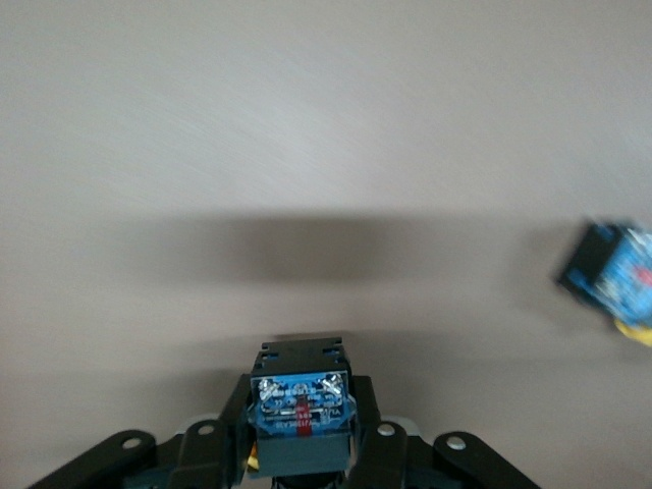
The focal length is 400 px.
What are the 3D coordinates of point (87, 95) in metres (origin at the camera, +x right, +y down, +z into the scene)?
(-0.095, -0.060, 0.153)

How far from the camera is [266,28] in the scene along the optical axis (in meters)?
0.15

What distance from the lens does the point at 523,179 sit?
169 mm

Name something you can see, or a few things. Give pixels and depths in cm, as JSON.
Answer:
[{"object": "small red-capped push-button switch", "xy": [303, 392], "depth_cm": 12.9}]

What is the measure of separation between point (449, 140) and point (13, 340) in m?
0.20

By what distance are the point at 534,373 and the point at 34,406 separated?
0.22m

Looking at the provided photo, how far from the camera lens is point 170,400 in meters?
0.17

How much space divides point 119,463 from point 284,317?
0.08 metres

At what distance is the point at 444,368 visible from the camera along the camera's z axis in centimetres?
17.9

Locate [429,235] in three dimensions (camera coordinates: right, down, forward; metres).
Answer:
(0.043, -0.006, 0.170)

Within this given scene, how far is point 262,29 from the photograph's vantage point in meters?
0.15

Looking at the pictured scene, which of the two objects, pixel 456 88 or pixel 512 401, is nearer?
pixel 456 88

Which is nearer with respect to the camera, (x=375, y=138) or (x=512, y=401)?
(x=375, y=138)

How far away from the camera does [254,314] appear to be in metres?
0.17

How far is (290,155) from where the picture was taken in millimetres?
161

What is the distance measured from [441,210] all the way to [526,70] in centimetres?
6.7

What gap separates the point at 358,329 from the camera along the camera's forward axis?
0.17 meters
